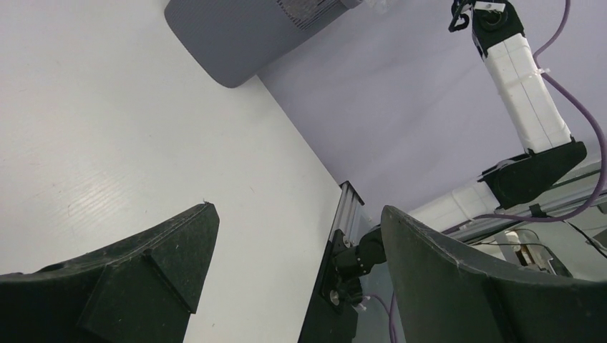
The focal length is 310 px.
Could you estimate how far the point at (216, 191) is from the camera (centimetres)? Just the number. 49.0
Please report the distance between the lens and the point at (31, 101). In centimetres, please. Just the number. 33.2
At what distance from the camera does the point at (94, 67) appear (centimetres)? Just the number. 41.2
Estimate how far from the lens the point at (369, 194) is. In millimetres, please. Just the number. 922
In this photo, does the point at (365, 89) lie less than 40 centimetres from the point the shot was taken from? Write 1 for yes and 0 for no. 0
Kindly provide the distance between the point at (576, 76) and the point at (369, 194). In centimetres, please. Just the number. 54.8
